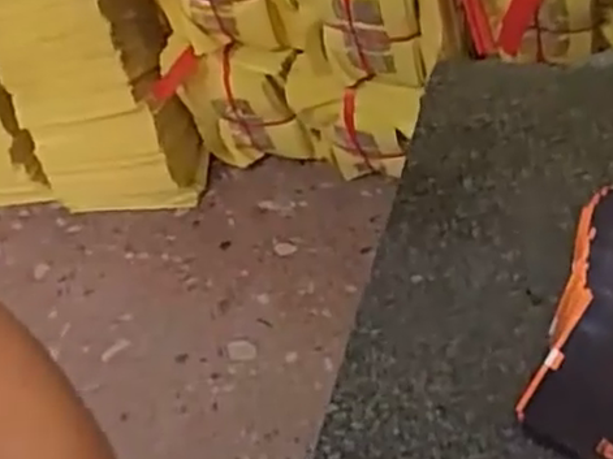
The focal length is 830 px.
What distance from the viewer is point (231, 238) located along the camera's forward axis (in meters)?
1.428

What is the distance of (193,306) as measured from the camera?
136.2 cm

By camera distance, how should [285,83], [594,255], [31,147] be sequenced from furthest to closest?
[31,147] → [285,83] → [594,255]

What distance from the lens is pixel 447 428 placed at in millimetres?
335

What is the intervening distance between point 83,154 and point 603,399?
1.248 meters

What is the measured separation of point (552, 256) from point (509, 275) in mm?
22

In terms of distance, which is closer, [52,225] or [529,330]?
[529,330]

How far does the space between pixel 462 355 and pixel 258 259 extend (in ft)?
3.451

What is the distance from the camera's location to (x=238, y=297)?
1348 mm

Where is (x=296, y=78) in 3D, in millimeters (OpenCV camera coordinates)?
(-15, -237, 1297)

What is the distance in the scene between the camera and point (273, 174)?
150.8 cm

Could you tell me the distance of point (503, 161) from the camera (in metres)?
0.415

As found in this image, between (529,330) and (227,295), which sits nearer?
(529,330)

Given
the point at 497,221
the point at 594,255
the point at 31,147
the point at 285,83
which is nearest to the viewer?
the point at 594,255

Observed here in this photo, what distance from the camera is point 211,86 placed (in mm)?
1339

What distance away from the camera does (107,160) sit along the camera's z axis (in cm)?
144.0

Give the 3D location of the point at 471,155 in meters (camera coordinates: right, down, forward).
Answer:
(0.086, -0.038, 0.422)

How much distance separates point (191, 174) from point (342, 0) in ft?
1.650

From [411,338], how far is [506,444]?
0.204ft

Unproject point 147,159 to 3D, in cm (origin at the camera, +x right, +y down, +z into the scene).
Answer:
(-25.8, -11.9, 142.1)

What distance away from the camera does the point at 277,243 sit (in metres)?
1.405

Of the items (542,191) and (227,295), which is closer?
(542,191)
